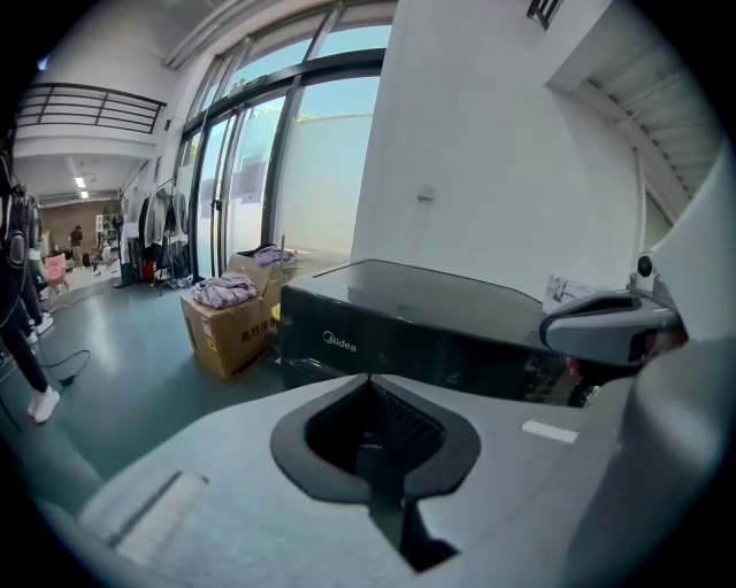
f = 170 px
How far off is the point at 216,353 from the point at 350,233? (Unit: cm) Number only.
121.8

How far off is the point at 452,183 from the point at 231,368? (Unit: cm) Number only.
168.2

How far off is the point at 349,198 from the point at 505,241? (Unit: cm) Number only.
113.3

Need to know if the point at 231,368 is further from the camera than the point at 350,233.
no

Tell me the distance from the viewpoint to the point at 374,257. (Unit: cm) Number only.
102.6

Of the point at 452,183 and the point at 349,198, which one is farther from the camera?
point at 349,198

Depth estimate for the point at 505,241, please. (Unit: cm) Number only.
83.7

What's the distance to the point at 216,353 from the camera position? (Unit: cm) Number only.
76.2

